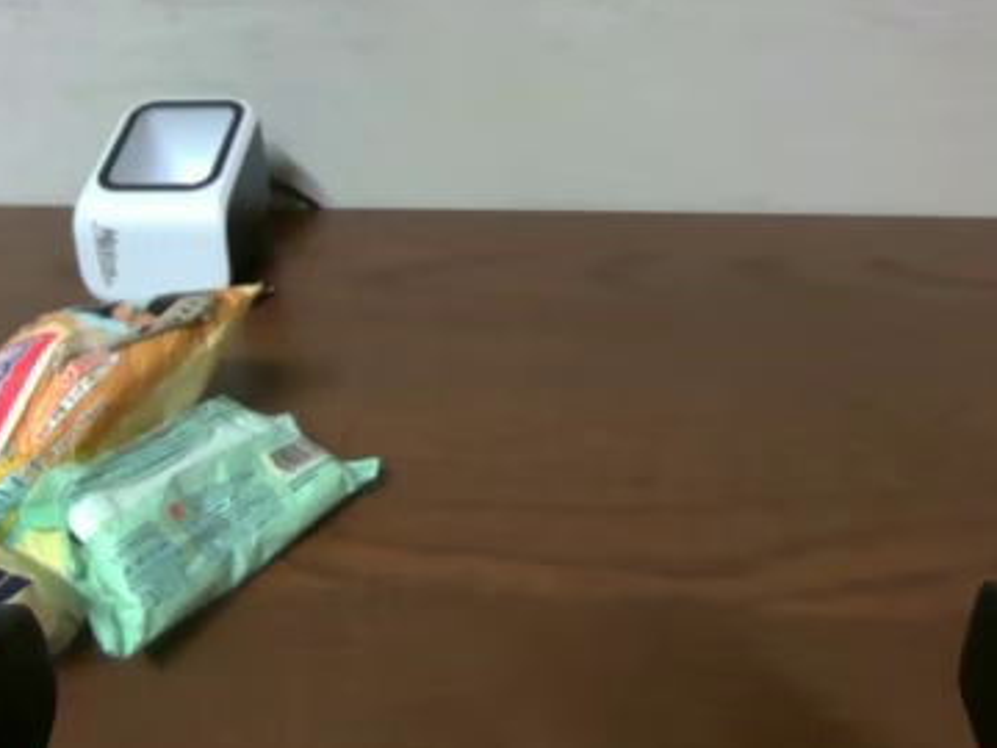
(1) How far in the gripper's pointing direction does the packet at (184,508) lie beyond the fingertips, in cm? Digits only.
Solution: 18.9
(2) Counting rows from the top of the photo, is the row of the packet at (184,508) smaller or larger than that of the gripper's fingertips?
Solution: smaller
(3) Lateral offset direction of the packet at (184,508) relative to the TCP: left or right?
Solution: left
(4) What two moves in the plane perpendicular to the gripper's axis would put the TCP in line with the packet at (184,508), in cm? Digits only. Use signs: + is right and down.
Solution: -10.7, 10.8
